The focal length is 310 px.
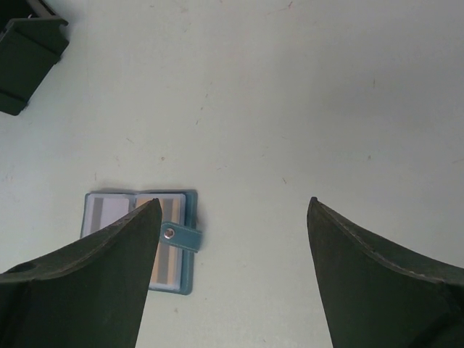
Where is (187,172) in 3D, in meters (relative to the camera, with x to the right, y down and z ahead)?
(-0.048, -0.002, 0.338)

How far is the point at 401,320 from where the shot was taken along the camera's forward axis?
6.5cm

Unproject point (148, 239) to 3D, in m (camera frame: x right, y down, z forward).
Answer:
(-0.034, 0.027, 0.129)

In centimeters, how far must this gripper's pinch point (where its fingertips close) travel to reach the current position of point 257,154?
16.4

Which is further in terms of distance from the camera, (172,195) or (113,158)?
(113,158)

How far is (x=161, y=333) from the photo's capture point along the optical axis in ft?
1.035

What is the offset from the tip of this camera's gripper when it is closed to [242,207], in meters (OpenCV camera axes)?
(0.011, 0.016, 0.154)

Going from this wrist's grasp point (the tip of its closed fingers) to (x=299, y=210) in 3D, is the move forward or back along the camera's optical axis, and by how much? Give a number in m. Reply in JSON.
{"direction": "forward", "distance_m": 0.131}

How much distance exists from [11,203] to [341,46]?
48.8 centimetres

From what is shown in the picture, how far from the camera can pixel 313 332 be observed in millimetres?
256

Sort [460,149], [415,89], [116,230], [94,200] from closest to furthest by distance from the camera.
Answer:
[116,230]
[460,149]
[415,89]
[94,200]

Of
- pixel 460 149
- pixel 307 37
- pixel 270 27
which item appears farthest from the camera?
pixel 270 27

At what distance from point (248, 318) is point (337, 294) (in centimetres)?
19.8

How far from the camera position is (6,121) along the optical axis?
505mm

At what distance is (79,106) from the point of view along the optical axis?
43.5 centimetres

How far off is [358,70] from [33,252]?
0.450 metres

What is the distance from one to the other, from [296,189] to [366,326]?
20.5 centimetres

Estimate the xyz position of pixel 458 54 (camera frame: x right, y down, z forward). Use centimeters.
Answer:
(18.4, -9.7, 24.9)

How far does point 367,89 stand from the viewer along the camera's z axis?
0.275 metres

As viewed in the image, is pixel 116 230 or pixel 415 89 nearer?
pixel 116 230

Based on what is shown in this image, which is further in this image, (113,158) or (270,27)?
(113,158)

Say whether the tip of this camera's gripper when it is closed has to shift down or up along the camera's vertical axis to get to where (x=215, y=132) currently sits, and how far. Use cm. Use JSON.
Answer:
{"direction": "up", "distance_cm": 6.1}

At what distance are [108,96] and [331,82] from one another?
0.286 meters

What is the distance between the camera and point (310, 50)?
305 millimetres

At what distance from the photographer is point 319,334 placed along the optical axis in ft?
0.832

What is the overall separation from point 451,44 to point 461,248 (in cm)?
16.5

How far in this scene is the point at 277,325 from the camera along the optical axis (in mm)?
269
